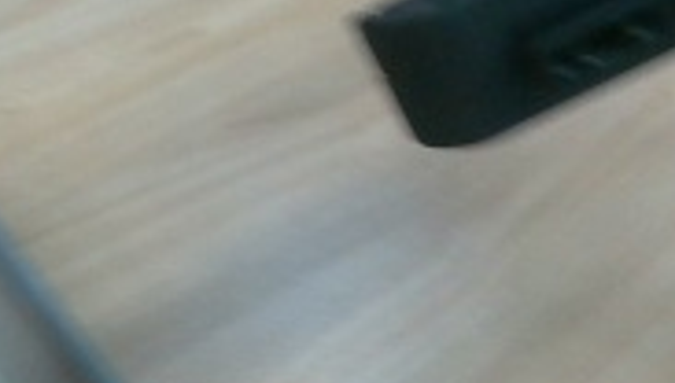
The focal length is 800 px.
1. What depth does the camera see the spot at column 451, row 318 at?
It's about 29.8 cm away.
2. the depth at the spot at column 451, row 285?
It's 30.7 cm away.
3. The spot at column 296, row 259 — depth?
30.3 cm from the camera.
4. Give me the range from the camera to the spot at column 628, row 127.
About 37.9 cm from the camera.
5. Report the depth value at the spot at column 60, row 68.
Close to 34.6 cm.
